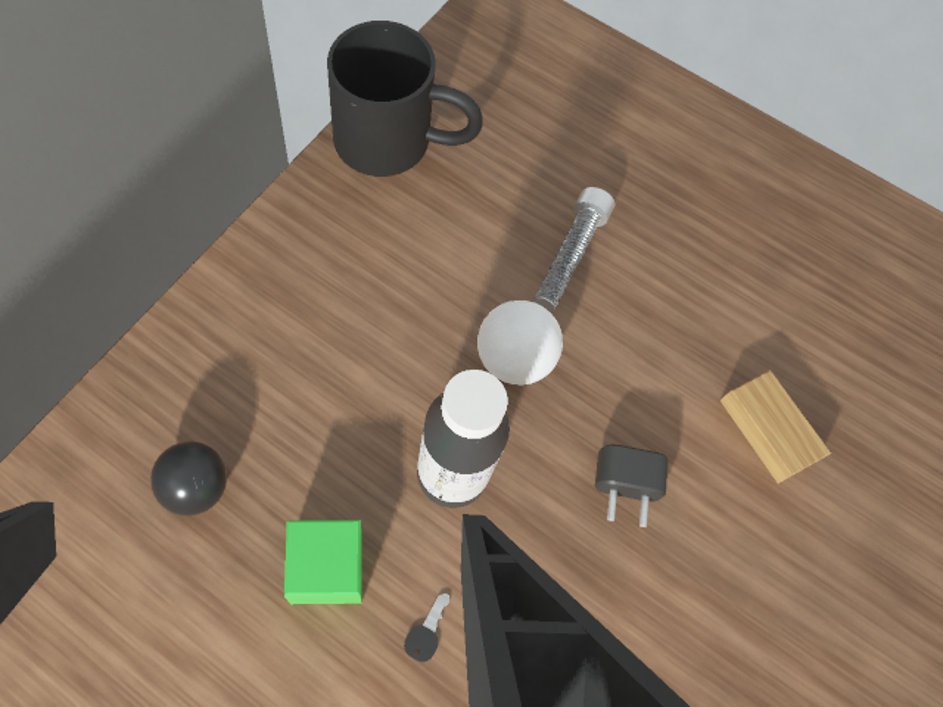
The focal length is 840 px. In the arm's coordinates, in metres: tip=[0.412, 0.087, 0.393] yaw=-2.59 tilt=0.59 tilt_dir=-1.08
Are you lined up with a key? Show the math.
Key: pixel (426, 632)
Spot straight below the gripper: (340, 654)
Offset right in the picture ≈ 0.048 m
Offset up in the picture ≈ 0.013 m
Picture right, in the arm's axes = (cos(yaw), sin(yaw)) = (cos(-2.59), sin(-2.59)) = (-0.852, -0.524)
Picture up, in the arm's axes = (-sin(yaw), cos(yaw)) = (0.524, -0.852)
Move = offset right × picture right + offset up × picture up = 0.048 × (-0.852, -0.524) + 0.013 × (0.524, -0.852) = (-0.034, -0.036) m
New position = tip + move = (0.412, 0.087) + (-0.034, -0.036) = (0.378, 0.051) m
Length of the move = √((-0.034)² + (-0.036)²) = 0.050 m
Lined up (within 0.02 m)? 0.050 ≥ 0.02, so no
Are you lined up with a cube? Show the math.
Cube: pixel (323, 561)
Spot straight below the gripper: (340, 654)
Offset right in the picture ≈ -0.010 m
Offset up in the picture ≈ 0.044 m
Picture right, in the arm's axes = (cos(yaw), sin(yaw)) = (cos(-2.59), sin(-2.59)) = (-0.852, -0.524)
Picture up, in the arm's axes = (-sin(yaw), cos(yaw)) = (0.524, -0.852)
Move = offset right × picture right + offset up × picture up = -0.010 × (-0.852, -0.524) + 0.044 × (0.524, -0.852) = (0.032, -0.032) m
New position = tip + move = (0.412, 0.087) + (0.032, -0.032) = (0.444, 0.055) m
Length of the move = √(0.032² + (-0.032)²) = 0.045 m
Lined up (within 0.02 m)? 0.045 ≥ 0.02, so no
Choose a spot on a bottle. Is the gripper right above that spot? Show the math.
Bottle: pixel (463, 439)
Spot straight below the gripper: (340, 654)
Offset right in the picture ≈ 0.058 m
Offset up in the picture ≈ 0.092 m
Picture right, in the arm's axes = (cos(yaw), sin(yaw)) = (cos(-2.59), sin(-2.59)) = (-0.852, -0.524)
Picture up, in the arm's axes = (-sin(yaw), cos(yaw)) = (0.524, -0.852)
Move = offset right × picture right + offset up × picture up = 0.058 × (-0.852, -0.524) + 0.092 × (0.524, -0.852) = (-0.001, -0.109) m
New position = tip + move = (0.412, 0.087) + (-0.001, -0.109) = (0.411, -0.022) m
Length of the move = √((-0.001)² + (-0.109)²) = 0.109 m
Lined up (within 0.02 m)? 0.109 ≥ 0.02, so no
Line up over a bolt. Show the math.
Bolt: pixel (575, 245)
Spot straight below the gripper: (340, 654)
Offset right in the picture ≈ 0.140 m
Offset up in the picture ≈ 0.259 m
Picture right, in the arm's axes = (cos(yaw), sin(yaw)) = (cos(-2.59), sin(-2.59)) = (-0.852, -0.524)
Picture up, in the arm's axes = (-sin(yaw), cos(yaw)) = (0.524, -0.852)
Move = offset right × picture right + offset up × picture up = 0.140 × (-0.852, -0.524) + 0.259 × (0.524, -0.852) = (0.016, -0.294) m
New position = tip + move = (0.412, 0.087) + (0.016, -0.294) = (0.428, -0.207) m
Length of the move = √(0.016² + (-0.294)²) = 0.294 m
Lined up before the move (within 0.02 m)? 0.294 ≥ 0.02, so no
